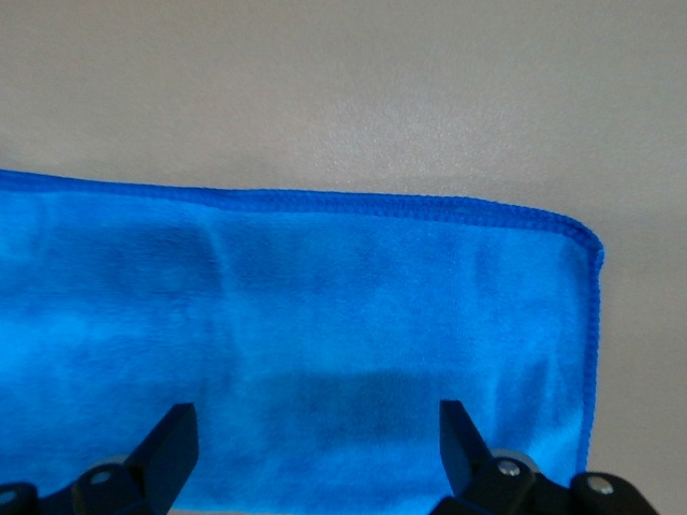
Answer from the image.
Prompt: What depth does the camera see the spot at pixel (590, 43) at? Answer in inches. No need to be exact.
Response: Around 7 inches

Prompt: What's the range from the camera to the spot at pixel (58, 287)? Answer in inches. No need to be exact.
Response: Around 7 inches

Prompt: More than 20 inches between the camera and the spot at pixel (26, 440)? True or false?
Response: False

